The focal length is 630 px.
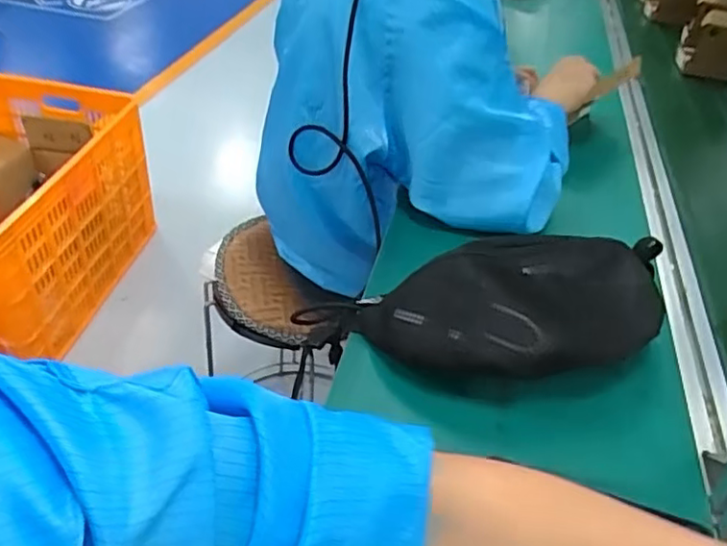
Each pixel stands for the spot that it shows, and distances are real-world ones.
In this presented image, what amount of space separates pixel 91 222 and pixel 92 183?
0.099 m

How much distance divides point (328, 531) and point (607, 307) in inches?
15.12

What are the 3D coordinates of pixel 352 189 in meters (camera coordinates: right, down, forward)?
(-0.012, -0.095, 0.718)

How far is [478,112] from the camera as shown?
64.1 centimetres

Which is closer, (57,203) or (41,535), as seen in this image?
(41,535)

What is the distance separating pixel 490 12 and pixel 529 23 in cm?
91.2

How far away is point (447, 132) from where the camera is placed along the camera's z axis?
0.655 m

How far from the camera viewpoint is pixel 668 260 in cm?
70.9

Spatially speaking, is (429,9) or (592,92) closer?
(429,9)

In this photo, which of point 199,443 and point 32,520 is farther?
point 199,443

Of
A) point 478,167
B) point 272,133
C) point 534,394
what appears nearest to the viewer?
point 534,394

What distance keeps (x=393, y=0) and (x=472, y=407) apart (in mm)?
381

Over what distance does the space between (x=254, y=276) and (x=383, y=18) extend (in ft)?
1.582

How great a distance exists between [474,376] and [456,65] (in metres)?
0.301

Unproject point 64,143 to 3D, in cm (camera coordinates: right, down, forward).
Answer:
(-76.0, -32.9, 162.2)

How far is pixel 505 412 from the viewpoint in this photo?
1.662 feet

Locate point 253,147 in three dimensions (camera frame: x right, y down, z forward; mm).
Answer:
(-429, -487, 2458)

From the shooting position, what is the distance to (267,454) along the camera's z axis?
0.255 metres

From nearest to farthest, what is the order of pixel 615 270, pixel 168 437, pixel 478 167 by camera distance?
pixel 168 437 → pixel 615 270 → pixel 478 167

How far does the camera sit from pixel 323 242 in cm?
82.0

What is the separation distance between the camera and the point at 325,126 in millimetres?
691

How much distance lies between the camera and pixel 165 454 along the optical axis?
8.88 inches

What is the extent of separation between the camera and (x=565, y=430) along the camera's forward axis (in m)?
0.503
